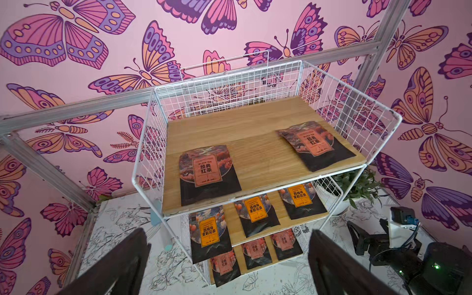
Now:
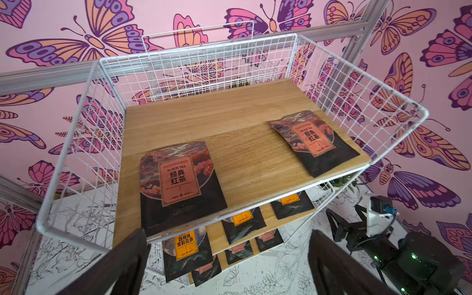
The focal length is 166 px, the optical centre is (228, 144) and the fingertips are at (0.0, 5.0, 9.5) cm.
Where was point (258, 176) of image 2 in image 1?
[266, 170]
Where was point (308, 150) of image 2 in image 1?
[309, 151]
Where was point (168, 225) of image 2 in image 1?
[199, 199]
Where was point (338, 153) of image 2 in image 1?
[336, 154]
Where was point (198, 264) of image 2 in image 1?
[219, 251]
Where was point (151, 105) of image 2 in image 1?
[186, 120]
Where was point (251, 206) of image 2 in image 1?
[261, 192]
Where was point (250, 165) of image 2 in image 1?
[260, 162]
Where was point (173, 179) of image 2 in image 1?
[202, 170]
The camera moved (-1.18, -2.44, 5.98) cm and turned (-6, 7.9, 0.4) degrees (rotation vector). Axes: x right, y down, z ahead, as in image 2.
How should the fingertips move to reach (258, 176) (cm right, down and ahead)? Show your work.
Match in image 1: (266, 170)
Lens distortion: small
Without the rotation = (266, 170) rotated by (6, -7.9, -0.4) degrees = (242, 152)
Disparity in y = 152 - 176 = -24 px
Pixels from centre = 152 - 144 = 8 px
Depth = (focal length × move down - pixels from centre × move ahead) / disparity = (166 × (-2.44) - 8 × 5.98) / (-24) = (-405.04 - 47.84) / (-24) = -452.88 / (-24) = 18.9 cm
Right of the camera ≈ 3.4 cm
Down from the camera ≈ 3.4 cm
Offset = (right, down, depth) - fingertips = (3.4, 3.4, 18.9) - (0.0, 5.0, 9.5) = (3.4, -1.6, 9.4) cm
If I closed now, would that point be between the fingertips? no
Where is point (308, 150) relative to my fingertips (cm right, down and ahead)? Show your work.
Match in image 1: (309, 151)
Lens distortion: small
Without the rotation = (309, 151) rotated by (6, -7.9, -0.4) degrees = (282, 133)
Disparity in x = 282 - 308 = -26 px
Pixels from centre = 282 - 228 = 54 px
Depth = (focal length × move right - pixels from centre × move ahead) / disparity = (166 × (-1.18) - 54 × 5.98) / (-26) = (-195.88 - 322.92) / (-26) = -518.8 / (-26) = 20.0 cm
Right of the camera ≈ 9.8 cm
Down from the camera ≈ 0.6 cm
Offset = (right, down, depth) - fingertips = (9.8, 0.6, 20.0) - (0.0, 5.0, 9.5) = (9.8, -4.4, 10.5) cm
If I closed now, would that point be between the fingertips? no
